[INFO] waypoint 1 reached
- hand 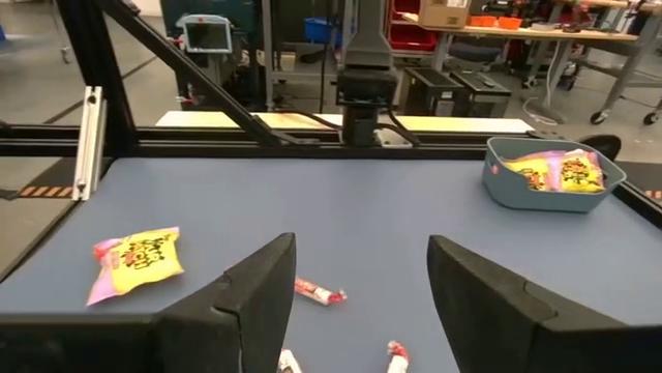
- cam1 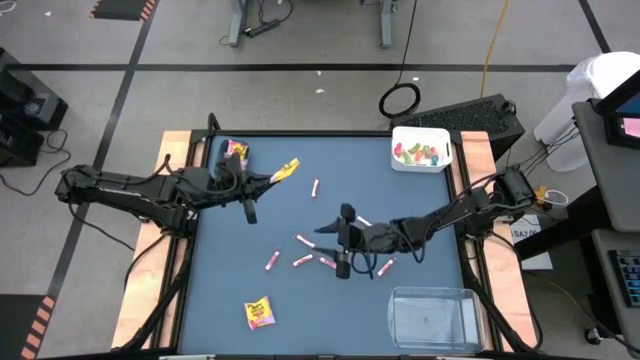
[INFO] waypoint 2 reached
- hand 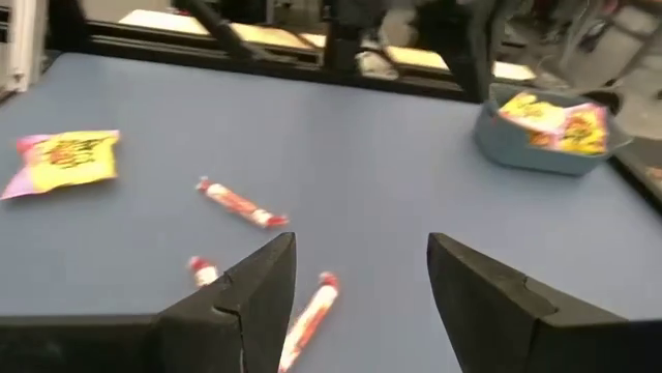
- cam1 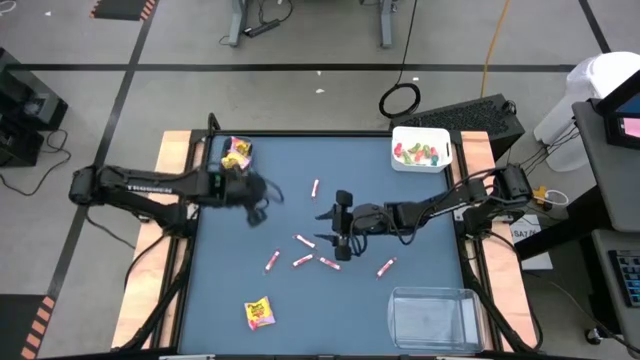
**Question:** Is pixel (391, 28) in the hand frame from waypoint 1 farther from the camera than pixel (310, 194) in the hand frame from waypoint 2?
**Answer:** yes

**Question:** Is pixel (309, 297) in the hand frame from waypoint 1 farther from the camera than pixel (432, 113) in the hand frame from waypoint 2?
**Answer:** no

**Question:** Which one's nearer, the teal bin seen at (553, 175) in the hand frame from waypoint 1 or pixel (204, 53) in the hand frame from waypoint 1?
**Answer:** the teal bin seen at (553, 175) in the hand frame from waypoint 1

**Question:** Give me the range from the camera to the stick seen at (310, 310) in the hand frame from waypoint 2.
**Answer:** 22.8 cm

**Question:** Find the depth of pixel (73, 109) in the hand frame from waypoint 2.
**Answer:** 35.5 cm

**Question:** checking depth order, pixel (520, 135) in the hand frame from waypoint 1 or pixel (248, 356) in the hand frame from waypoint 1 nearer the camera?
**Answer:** pixel (248, 356) in the hand frame from waypoint 1

